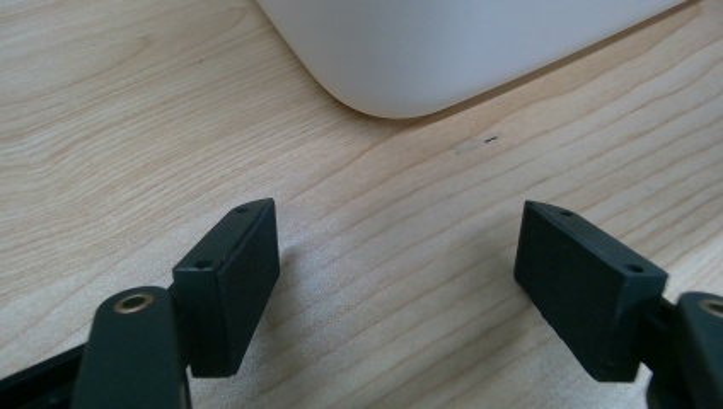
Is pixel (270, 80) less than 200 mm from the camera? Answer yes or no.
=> yes
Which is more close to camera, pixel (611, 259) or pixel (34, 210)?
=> pixel (611, 259)
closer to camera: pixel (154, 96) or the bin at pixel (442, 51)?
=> the bin at pixel (442, 51)
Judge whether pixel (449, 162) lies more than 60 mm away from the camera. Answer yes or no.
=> yes
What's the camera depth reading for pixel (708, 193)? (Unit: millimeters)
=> ~119 mm
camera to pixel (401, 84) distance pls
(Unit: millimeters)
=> ~111 mm
